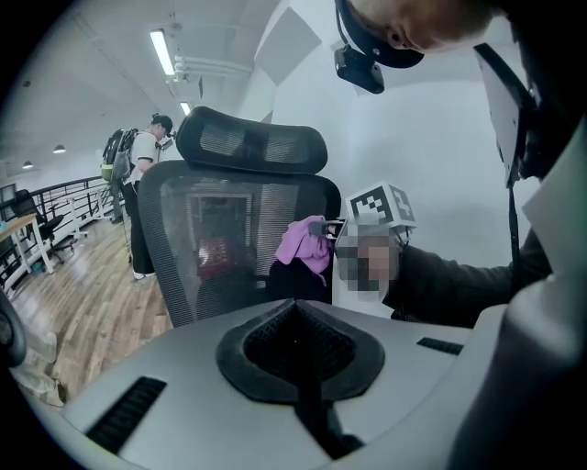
The spot at pixel (326, 180) to the cloth located at (306, 246), how far? Give it in m. Use a full sentence.
Answer:
Measured in 3D, the distance from the spot at pixel (326, 180) to the cloth located at (306, 246) is 0.250 m.
From this vantage point, how far off is the cloth located at (306, 246)? Give it in m. Use a full sentence.
Answer:
The cloth located at (306, 246) lies at roughly 0.311 m from the camera.
Distance from camera to the spot at pixel (295, 236): does it exceed 0.2 m?
Answer:
yep
Let me check the distance from the spot at pixel (277, 144) to the spot at pixel (381, 185). Give it in m. Use a full sentence.
Answer:
Measured in 3D, the distance from the spot at pixel (277, 144) to the spot at pixel (381, 185) is 0.296 m.
Camera-to-spot at pixel (322, 145) range? Give it in m. Use a full sentence.
Answer:
Looking through the camera, the spot at pixel (322, 145) is about 0.352 m away.
